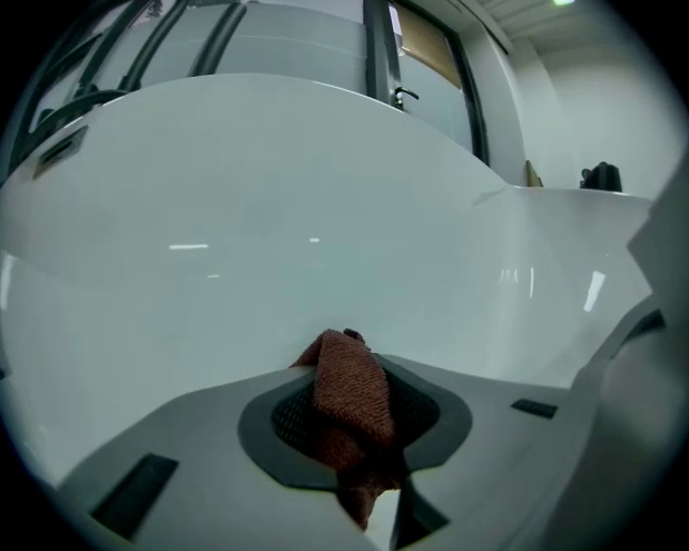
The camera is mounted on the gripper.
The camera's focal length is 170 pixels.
> Is the separation between the white tub wall near 327,252 and the camera under 7 centimeters? Yes or no?
no
> What depth does the camera see the point at 350,275 at in centimetres?
10.9 centimeters
> please estimate depth for the point at 458,311
(in centimetres)
15.2 centimeters
> Which is the more distant of the point at 424,269 and the point at 478,348?
the point at 478,348
> please estimate depth for the point at 281,205
(in centimetres)
9.4 centimeters
> Give me the depth of the point at 315,236. (in centimetres)
10.1 centimeters
> Distance, the point at 424,269 to the point at 458,311 in centimetres?
6.8 centimeters
